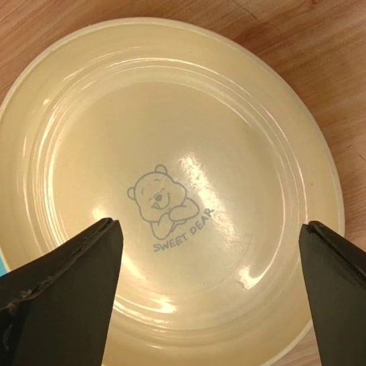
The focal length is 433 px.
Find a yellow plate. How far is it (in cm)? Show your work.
Location: (163, 121)
Opposite edges: (35, 58), (303, 337)
Apparent span = sqrt((303 - 35)^2 + (337 - 58)^2) = 387 px
True span ≈ 19.4 cm
Distance from the camera = focal length * true span / apparent span = 433 * 19.4 / 387 = 21.7 cm
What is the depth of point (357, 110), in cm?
20.8
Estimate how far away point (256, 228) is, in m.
0.233
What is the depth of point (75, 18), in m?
0.238
